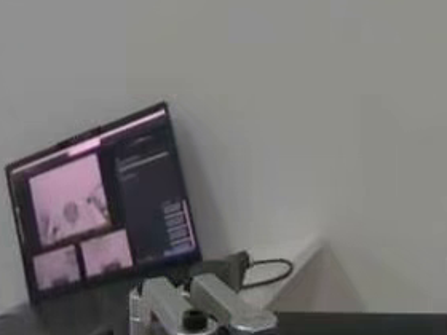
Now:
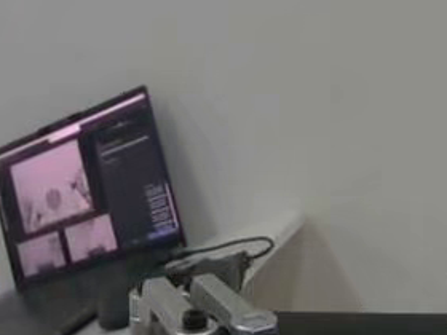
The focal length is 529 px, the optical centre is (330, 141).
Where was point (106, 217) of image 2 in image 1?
[122, 233]
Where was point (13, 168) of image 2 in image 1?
[32, 180]
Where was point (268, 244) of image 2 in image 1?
[288, 267]
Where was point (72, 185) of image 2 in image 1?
[90, 200]
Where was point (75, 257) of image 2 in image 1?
[90, 272]
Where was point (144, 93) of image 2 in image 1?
[164, 109]
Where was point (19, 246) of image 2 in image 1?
[35, 259]
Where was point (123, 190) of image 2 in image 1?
[141, 206]
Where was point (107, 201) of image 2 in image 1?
[124, 217]
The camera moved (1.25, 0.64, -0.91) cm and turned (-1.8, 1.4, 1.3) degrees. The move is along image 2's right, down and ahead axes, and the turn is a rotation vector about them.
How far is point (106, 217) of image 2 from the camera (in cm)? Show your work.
Same point in image 1: (122, 233)
Lens distortion: small
Without the rotation = (122, 233) rotated by (1.8, -1.4, -1.3) degrees = (110, 222)
Shift in y = 222 - 217 = 5 px, too small to triangulate
Depth by eye ≈ 87.3 cm
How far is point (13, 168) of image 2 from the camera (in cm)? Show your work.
Same point in image 1: (32, 180)
Lens distortion: small
Without the rotation = (32, 180) rotated by (1.8, -1.4, -1.3) degrees = (16, 171)
Shift in x = 16 - 13 = 3 px, too small to triangulate
Depth by eye ≈ 95.9 cm
